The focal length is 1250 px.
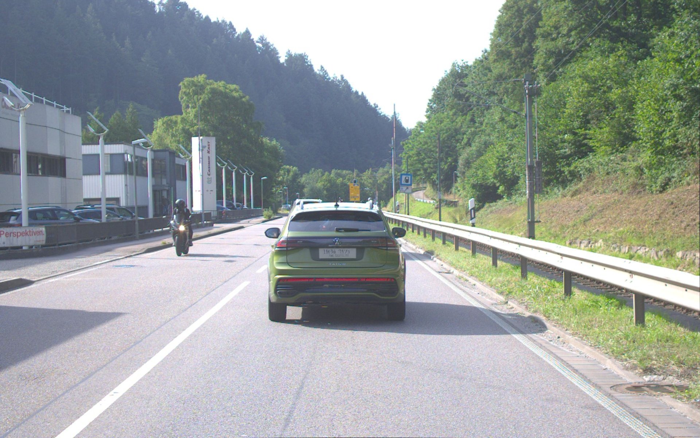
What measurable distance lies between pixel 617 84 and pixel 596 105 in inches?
63.2

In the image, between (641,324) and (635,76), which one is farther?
(635,76)

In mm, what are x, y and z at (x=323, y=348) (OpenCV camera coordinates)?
(-251, 1411, 13270)

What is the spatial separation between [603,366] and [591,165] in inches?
2514

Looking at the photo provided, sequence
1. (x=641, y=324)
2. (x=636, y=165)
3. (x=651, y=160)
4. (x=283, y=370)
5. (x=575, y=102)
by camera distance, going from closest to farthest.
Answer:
1. (x=283, y=370)
2. (x=641, y=324)
3. (x=651, y=160)
4. (x=636, y=165)
5. (x=575, y=102)

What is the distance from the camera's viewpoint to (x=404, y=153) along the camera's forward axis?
69.2m

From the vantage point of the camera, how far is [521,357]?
12.4 m

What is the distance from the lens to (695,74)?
5183 centimetres

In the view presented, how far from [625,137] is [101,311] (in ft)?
178

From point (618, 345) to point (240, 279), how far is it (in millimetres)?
13210

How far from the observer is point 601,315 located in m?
14.3

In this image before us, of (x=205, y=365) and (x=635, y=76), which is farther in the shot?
(x=635, y=76)

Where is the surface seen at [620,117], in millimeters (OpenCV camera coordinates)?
(15699, -5551, 71933)

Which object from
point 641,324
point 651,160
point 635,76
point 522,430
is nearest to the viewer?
point 522,430

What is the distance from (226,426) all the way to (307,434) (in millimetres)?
670

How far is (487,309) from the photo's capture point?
17.8 meters

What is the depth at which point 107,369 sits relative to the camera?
11.4 meters

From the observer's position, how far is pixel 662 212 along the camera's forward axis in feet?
152

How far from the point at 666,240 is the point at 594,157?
36951 mm

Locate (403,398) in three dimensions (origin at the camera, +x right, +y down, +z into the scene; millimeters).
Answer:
(435, 1435, 9807)

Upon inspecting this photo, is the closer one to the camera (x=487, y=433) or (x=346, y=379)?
(x=487, y=433)

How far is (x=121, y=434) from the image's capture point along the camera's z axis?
823 cm

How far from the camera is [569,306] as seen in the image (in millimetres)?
15723
